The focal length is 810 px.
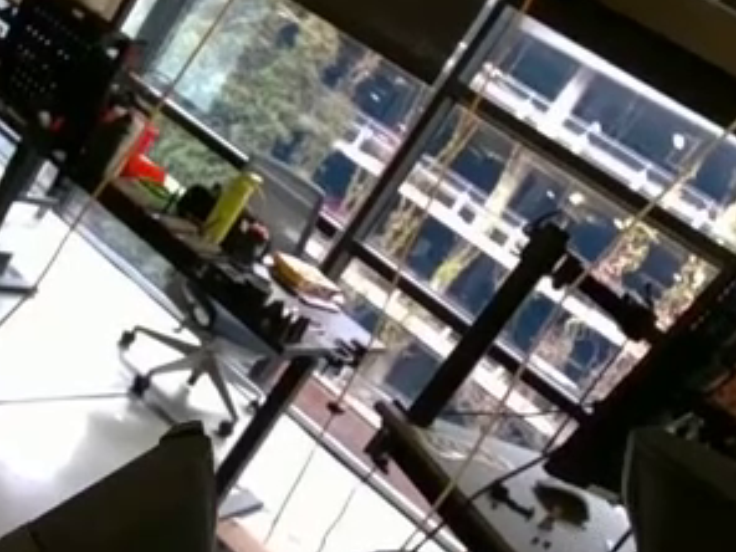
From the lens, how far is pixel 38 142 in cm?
241.3

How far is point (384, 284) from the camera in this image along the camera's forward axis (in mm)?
3632

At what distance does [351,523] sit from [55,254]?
1.825 meters

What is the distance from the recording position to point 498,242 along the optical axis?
356.6 cm

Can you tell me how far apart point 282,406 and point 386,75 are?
5.889 ft

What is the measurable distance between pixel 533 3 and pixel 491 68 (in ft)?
1.034

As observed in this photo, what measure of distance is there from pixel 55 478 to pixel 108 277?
1749 mm

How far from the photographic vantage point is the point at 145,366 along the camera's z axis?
3.392 metres

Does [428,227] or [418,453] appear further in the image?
[428,227]

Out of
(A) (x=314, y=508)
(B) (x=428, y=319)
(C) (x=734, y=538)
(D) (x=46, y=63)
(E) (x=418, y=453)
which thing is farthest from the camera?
(B) (x=428, y=319)

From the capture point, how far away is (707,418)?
1056 millimetres

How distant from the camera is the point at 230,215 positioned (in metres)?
2.655

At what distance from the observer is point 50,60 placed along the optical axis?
7.746 ft

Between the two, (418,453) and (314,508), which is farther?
(314,508)

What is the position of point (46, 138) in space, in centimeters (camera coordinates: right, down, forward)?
(-96.8, -41.2, 240.6)

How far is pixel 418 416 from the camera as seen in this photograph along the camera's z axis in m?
1.318

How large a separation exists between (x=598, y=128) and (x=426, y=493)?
2.603 meters

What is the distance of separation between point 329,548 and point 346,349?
0.854 metres

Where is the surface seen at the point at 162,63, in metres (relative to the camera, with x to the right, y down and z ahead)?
(-1.033, -1.063, 4.067)

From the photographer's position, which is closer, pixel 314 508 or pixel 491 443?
pixel 491 443

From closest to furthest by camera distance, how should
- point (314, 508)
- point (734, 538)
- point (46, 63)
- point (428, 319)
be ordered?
point (734, 538) → point (46, 63) → point (314, 508) → point (428, 319)

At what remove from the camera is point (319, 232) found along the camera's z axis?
372.3 centimetres

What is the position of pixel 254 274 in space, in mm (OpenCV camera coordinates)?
(-350, -2, 2472)
